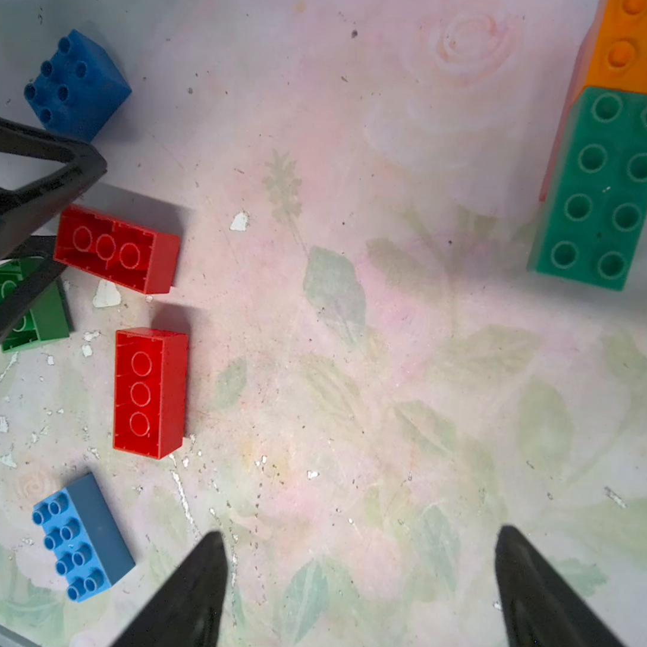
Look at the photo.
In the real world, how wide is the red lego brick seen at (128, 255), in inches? I'd estimate 1.2 inches.
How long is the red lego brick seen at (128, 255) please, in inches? Around 2.7 inches, longest side.
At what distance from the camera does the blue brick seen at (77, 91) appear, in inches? That's 8.6 inches.
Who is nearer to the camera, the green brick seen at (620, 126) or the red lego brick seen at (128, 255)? The green brick is closer.
